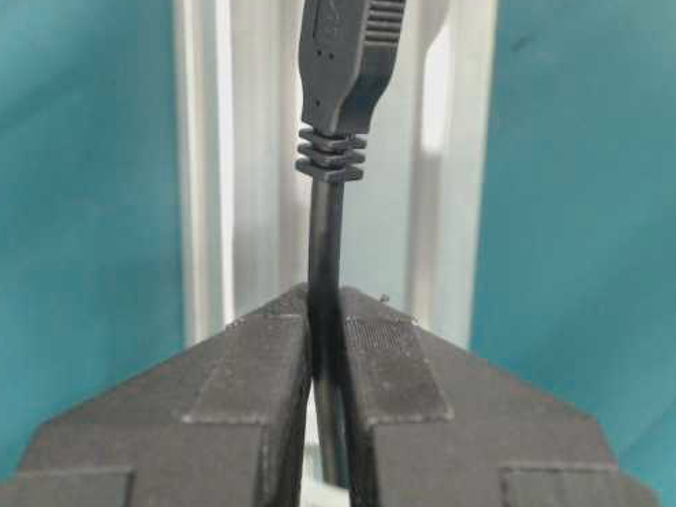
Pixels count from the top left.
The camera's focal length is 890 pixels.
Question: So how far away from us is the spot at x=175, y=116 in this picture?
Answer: Depth: 7.2 in.

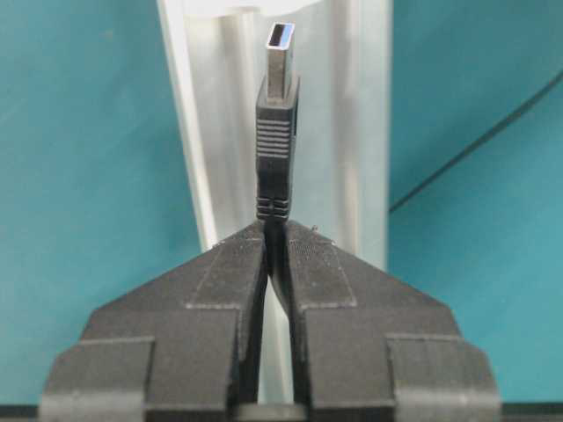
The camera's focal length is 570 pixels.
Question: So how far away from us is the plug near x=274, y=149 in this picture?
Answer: Depth: 4.7 in.

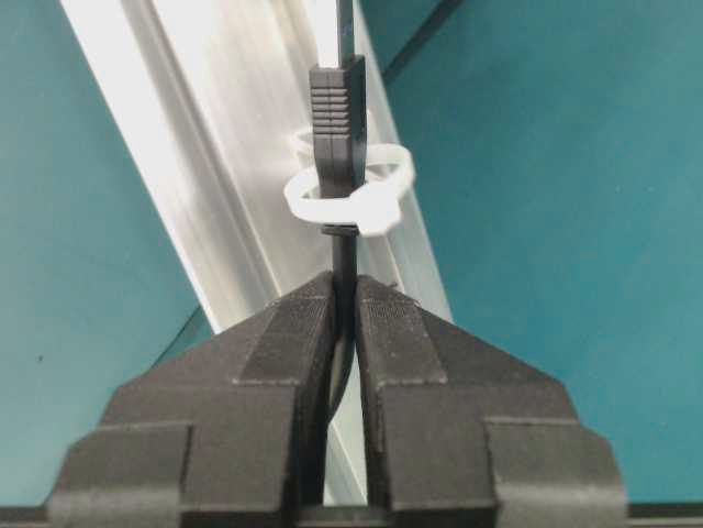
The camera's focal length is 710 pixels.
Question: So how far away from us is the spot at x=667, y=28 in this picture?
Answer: Depth: 8.3 in.

